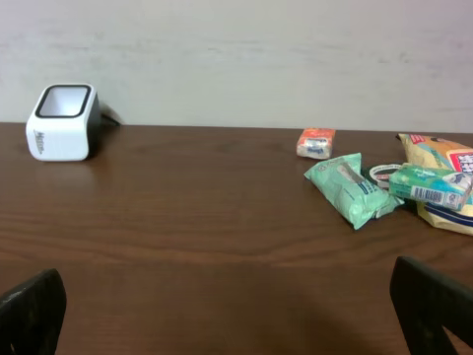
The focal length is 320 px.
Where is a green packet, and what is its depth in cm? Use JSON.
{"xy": [363, 202], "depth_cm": 36.4}
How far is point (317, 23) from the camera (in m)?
0.522
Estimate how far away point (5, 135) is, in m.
0.566
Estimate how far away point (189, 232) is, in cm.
35.9
